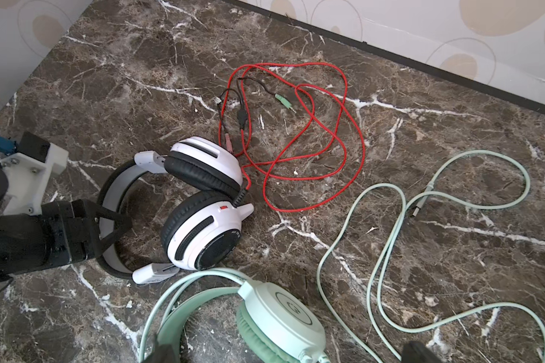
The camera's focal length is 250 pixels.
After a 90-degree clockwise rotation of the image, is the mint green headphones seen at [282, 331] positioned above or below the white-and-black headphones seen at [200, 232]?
below
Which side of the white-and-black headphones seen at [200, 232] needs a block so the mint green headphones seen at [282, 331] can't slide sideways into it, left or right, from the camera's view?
right
